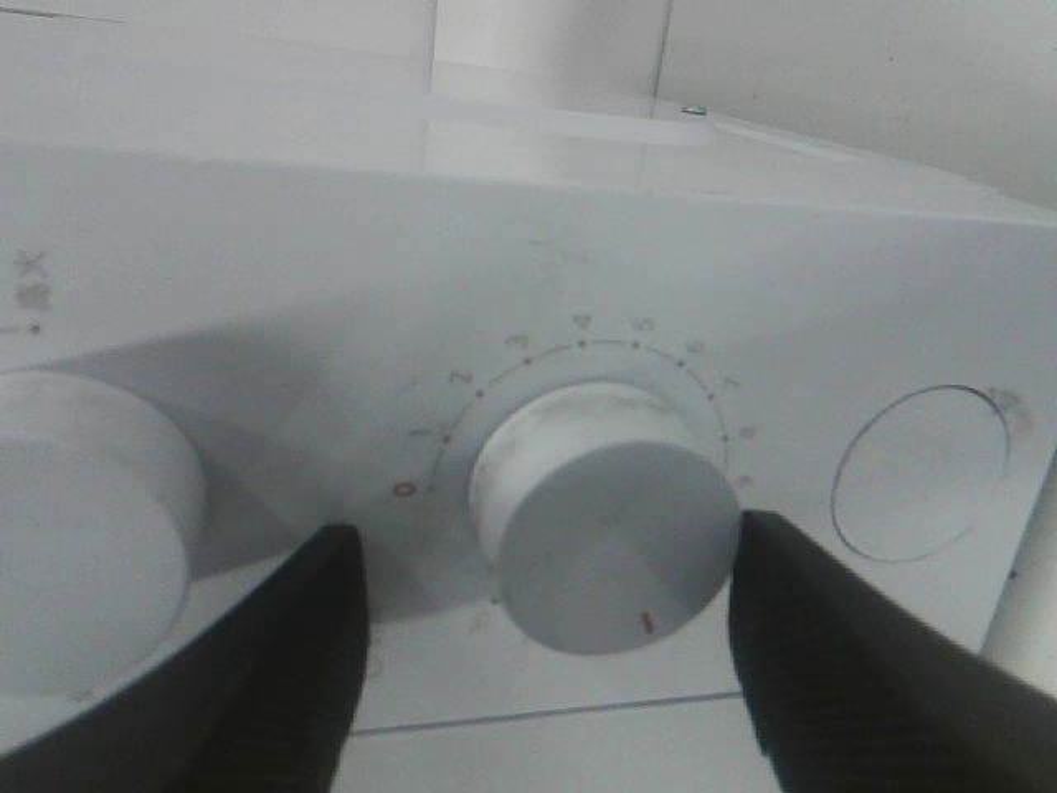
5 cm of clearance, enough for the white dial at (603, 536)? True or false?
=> True.
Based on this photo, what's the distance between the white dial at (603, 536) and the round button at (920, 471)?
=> 6.5 cm.
